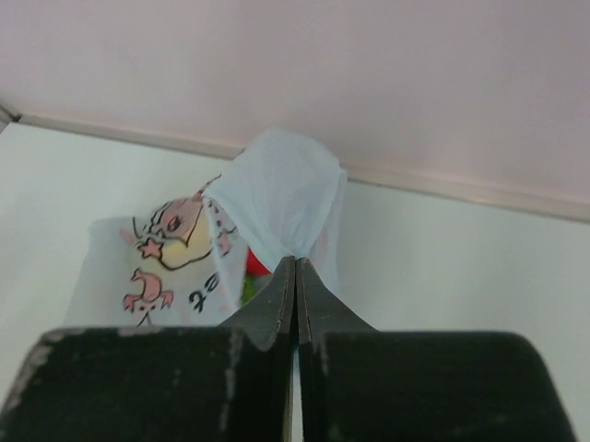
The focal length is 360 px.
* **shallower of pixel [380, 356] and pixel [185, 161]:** pixel [380, 356]
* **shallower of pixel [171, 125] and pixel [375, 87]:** pixel [375, 87]
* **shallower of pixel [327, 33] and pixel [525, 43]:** pixel [525, 43]
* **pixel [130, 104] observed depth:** 57cm
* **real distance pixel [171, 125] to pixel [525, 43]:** 49cm
